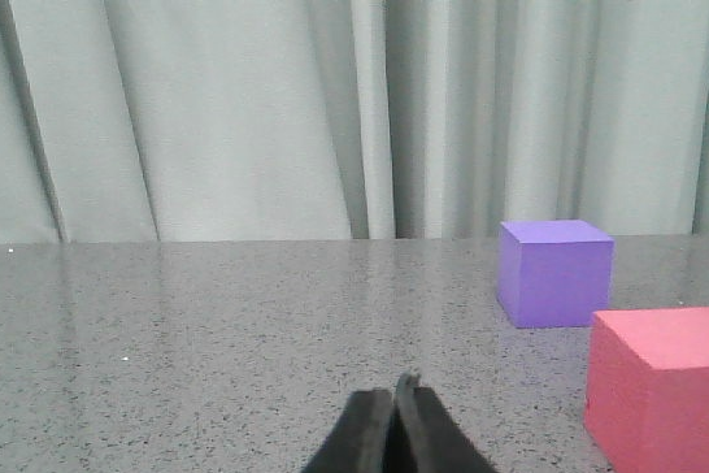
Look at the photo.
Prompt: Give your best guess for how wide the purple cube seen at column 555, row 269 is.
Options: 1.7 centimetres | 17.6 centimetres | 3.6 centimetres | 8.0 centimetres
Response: 8.0 centimetres

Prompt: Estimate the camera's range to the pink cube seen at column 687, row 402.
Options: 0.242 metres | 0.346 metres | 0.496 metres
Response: 0.242 metres

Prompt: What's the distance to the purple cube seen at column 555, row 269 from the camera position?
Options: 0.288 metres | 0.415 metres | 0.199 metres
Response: 0.415 metres

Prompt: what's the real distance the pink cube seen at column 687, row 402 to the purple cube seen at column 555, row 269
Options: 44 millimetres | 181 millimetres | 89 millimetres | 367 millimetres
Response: 181 millimetres

